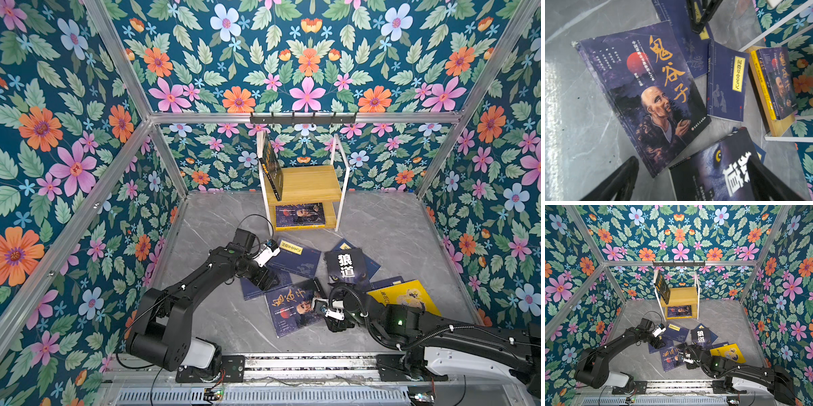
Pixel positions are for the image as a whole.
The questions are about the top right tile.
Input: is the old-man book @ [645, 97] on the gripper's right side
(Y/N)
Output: N.
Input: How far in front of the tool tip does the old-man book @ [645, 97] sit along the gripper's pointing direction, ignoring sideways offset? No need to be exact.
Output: 4 in.
